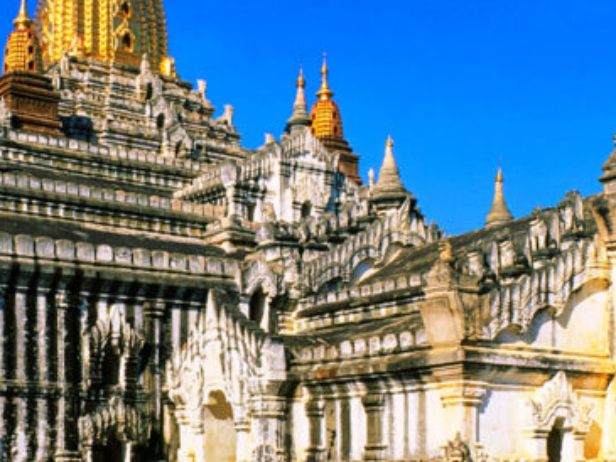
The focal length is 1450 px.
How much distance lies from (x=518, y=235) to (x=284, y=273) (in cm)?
861

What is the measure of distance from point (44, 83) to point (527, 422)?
39555mm

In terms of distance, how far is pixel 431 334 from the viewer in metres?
36.3

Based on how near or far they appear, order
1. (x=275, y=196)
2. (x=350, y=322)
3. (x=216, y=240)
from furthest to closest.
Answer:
(x=275, y=196) → (x=216, y=240) → (x=350, y=322)

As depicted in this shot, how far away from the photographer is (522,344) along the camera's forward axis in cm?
3671

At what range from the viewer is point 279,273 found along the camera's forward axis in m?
47.6

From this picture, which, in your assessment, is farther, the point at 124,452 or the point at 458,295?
the point at 124,452

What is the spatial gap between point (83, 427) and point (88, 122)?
105 feet

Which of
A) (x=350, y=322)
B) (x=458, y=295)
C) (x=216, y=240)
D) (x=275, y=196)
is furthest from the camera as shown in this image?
(x=275, y=196)

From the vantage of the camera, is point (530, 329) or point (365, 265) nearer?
point (530, 329)

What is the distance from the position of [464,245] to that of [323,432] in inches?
350

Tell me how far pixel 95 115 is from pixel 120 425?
32.2 meters

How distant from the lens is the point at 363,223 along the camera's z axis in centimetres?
5166

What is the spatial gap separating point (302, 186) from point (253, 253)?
25.2 metres

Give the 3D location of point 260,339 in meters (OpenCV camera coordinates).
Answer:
(-1.31, 2.99, 40.13)

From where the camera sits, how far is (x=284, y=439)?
39.7 meters

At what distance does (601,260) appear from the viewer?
129 feet

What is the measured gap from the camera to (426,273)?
4030 centimetres

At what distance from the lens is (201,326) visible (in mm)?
42568

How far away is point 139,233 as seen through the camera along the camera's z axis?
54.9 m

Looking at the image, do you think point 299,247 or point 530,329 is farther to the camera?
point 299,247

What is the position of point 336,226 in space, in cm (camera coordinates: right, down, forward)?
(104, -16, 5344)

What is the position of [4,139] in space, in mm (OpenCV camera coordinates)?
(-12694, -3822, 59714)
